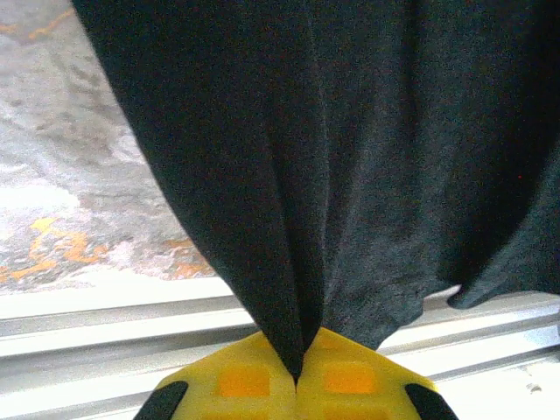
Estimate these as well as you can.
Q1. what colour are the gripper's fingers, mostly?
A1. yellow

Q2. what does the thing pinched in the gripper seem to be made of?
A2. soft fabric

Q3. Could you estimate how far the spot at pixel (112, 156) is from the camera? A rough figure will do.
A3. 10 centimetres

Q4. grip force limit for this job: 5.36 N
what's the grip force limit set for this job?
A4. the grip force limit is 5.36 N.

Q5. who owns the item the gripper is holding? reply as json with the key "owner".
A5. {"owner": "can't tell from the photo"}

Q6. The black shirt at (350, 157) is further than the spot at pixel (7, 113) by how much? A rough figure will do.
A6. 3 centimetres

